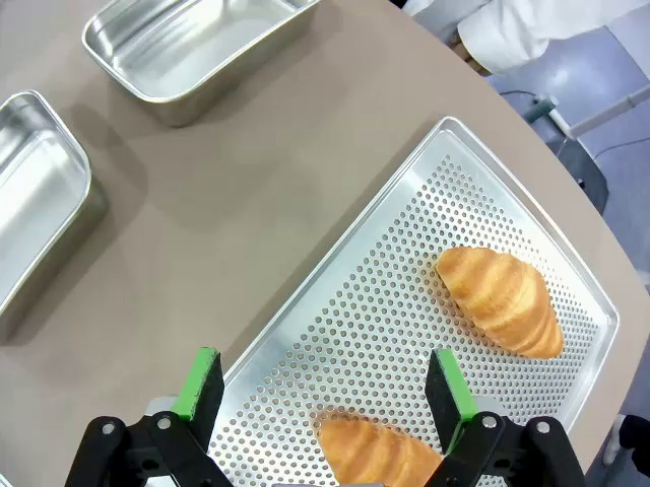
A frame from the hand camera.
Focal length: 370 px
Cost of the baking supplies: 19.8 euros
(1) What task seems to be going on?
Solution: Picking or placing croissants
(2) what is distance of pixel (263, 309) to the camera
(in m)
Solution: About 0.26 m.
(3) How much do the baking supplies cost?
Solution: 19.8 euros
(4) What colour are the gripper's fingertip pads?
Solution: The fingertip pads are bright green.
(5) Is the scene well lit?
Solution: Yes, the scene is brightly and evenly lit with soft shadows.
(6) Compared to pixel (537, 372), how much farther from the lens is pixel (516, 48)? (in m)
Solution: About 0.09 m.
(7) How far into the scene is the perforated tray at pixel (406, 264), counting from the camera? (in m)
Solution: About 0.28 m.
